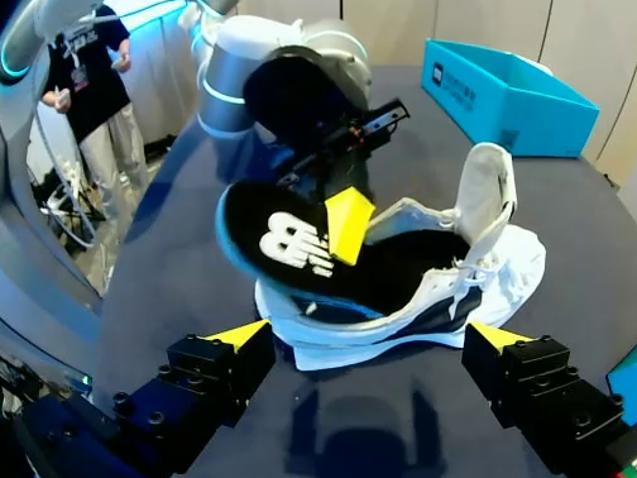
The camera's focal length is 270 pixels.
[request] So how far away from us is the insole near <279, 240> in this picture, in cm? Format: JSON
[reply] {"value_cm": 12.8}
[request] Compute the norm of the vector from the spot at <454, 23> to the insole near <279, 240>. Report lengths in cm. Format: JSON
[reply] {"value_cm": 196.7}
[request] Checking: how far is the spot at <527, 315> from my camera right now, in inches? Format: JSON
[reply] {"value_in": 8.5}
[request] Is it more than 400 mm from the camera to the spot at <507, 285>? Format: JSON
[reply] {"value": false}
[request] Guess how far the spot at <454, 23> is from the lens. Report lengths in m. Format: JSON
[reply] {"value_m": 1.160}
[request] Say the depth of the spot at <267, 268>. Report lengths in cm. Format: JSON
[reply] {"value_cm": 11.7}
